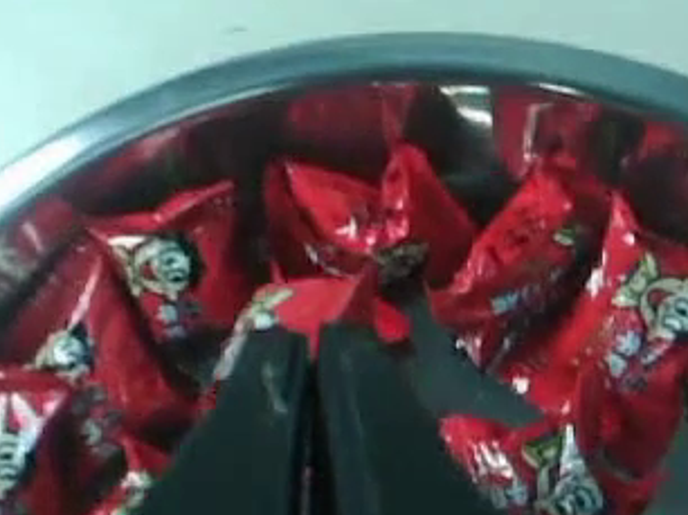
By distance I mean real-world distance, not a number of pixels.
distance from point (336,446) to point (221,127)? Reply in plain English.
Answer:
The straight-line distance between point (336,446) and point (221,127) is 10.8 cm.
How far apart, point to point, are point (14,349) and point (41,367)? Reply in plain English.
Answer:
The direct distance between point (14,349) and point (41,367) works out to 0.7 cm.
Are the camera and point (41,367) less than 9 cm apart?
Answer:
no
